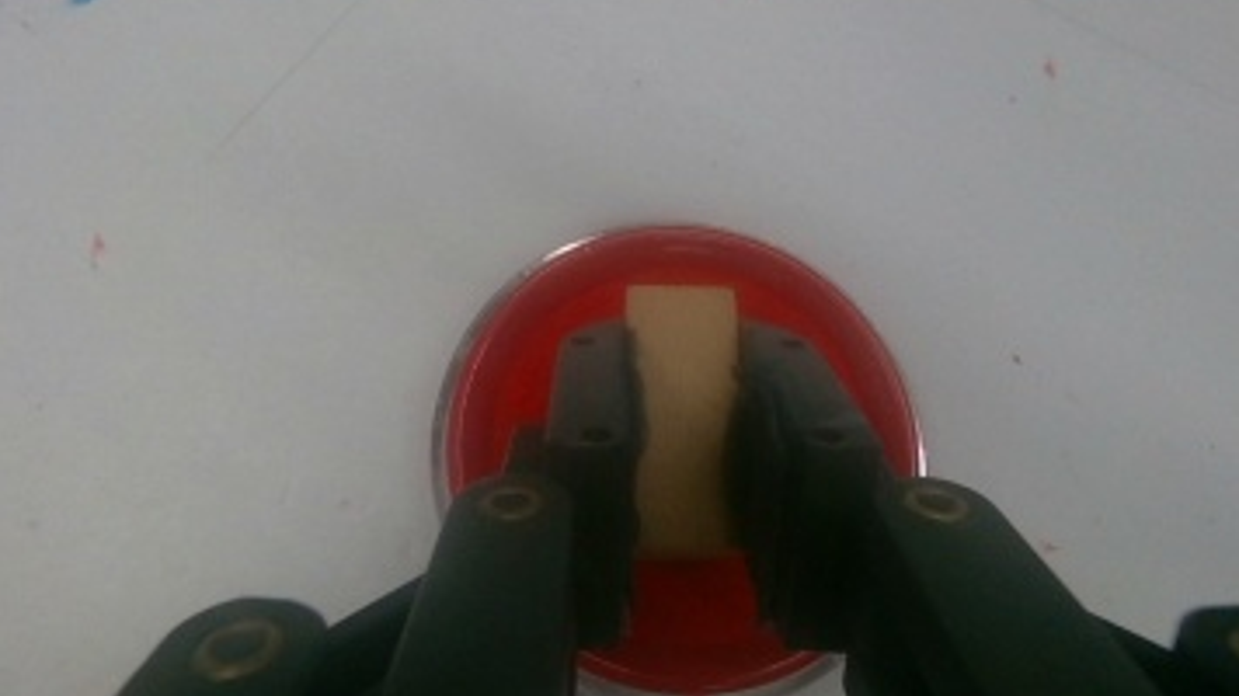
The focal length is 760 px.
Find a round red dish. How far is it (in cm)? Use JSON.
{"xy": [697, 652], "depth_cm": 11.0}
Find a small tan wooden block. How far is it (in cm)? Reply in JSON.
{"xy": [683, 318], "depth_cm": 9.9}
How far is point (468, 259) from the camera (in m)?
0.14
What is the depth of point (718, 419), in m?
0.10
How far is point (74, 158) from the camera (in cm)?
14.4
